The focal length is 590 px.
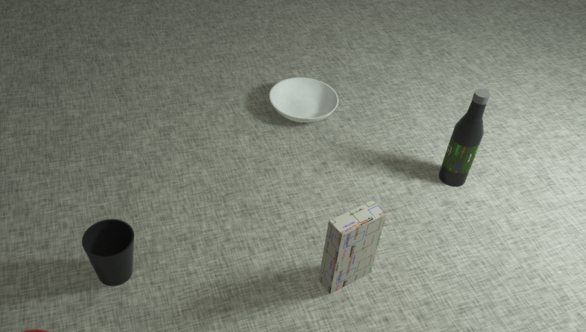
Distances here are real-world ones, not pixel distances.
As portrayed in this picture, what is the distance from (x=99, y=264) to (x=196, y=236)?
0.677ft

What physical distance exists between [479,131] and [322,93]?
430mm

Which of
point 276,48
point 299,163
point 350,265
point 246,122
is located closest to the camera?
point 350,265

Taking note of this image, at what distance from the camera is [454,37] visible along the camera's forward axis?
1.775m

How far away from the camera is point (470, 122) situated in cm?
118.5

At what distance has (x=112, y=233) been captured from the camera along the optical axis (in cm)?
103.7

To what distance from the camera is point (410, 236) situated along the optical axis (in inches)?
46.21

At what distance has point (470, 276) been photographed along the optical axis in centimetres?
111.1

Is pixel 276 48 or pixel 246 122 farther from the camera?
pixel 276 48

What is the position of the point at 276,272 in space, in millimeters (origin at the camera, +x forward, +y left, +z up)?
(1084, 30, -196)

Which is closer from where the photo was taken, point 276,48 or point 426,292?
point 426,292

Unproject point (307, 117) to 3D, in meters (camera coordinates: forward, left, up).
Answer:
(1.426, -0.036, 0.119)

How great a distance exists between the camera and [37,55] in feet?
5.043

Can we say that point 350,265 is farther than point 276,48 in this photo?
No

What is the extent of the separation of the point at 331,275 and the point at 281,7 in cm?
106.0

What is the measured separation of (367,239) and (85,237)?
480 mm

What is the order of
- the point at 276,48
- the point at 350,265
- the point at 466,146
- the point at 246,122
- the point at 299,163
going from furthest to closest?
the point at 276,48, the point at 246,122, the point at 299,163, the point at 466,146, the point at 350,265

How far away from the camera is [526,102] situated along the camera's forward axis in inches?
61.11

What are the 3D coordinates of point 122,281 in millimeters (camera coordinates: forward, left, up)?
(1035, 301, -204)

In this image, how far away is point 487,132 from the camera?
1443 mm

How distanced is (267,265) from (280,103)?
49.2 cm

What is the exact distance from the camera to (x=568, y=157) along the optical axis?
1.396m

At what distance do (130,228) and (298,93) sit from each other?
2.064ft
